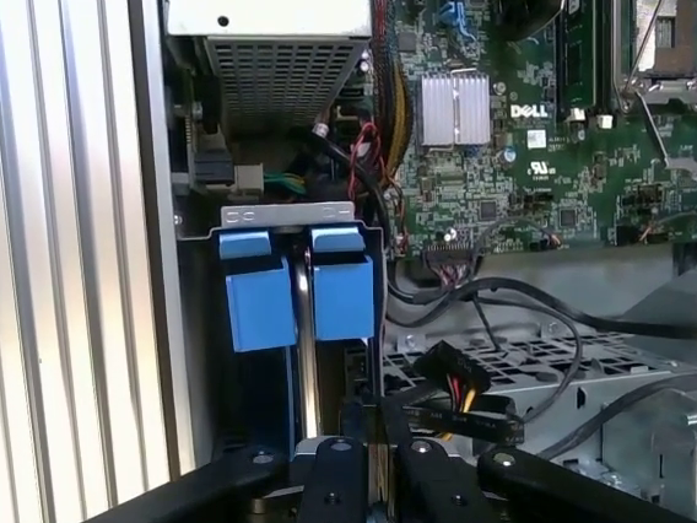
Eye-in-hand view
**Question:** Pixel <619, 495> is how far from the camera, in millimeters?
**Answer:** Approximately 91 mm.

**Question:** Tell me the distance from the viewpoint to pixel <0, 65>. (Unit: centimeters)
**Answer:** Approximately 27.9 cm.

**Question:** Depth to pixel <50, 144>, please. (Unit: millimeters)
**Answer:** The camera is 288 mm from pixel <50, 144>.

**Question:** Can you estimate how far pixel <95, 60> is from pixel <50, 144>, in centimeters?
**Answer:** 5.7 cm or so.

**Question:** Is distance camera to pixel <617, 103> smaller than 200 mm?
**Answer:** no

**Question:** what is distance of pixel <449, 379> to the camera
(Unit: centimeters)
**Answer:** Depth: 18.4 cm.

